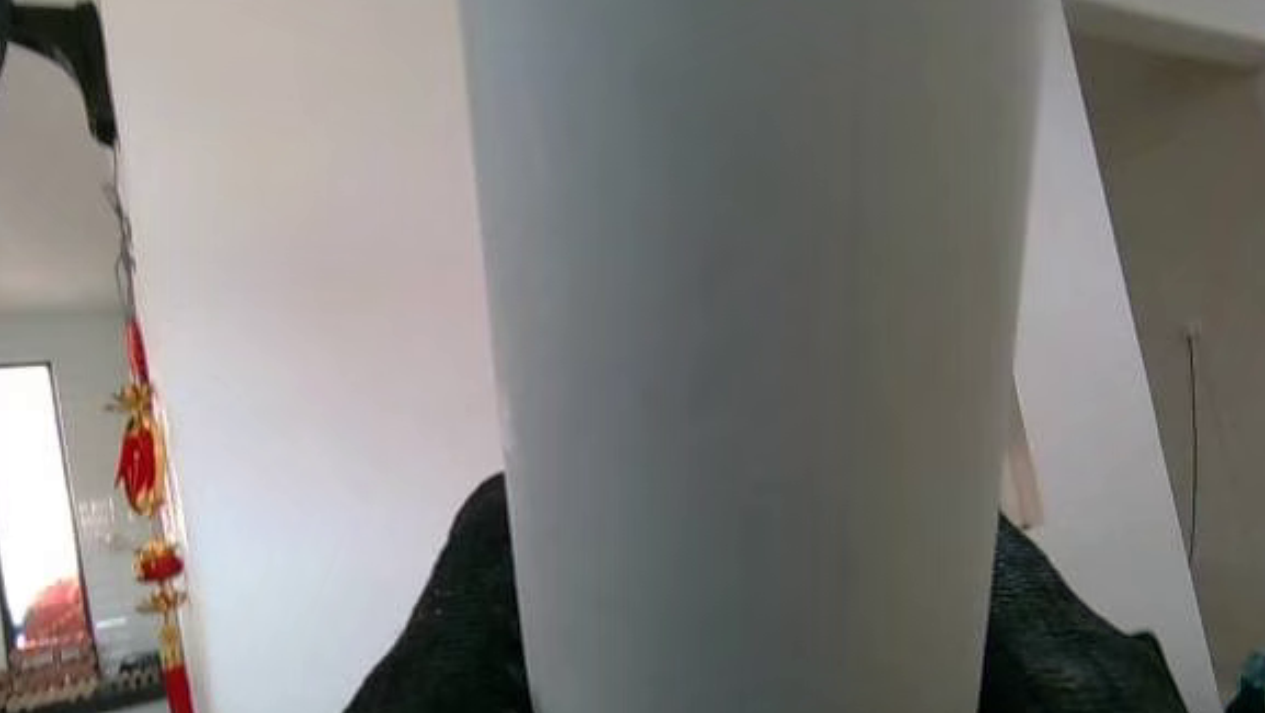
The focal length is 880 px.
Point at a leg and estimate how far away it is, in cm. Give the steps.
Location: (750, 439)
Opposite edges: (507, 480), (998, 480)
Apparent size = 998 - 507 = 491 px
True size ≈ 3.3 cm
Depth = focal length × true size / apparent size = 880 × 3.3 / 491 = 5.9 cm
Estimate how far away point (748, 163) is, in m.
0.059
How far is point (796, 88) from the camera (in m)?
0.059
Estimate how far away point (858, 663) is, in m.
0.055
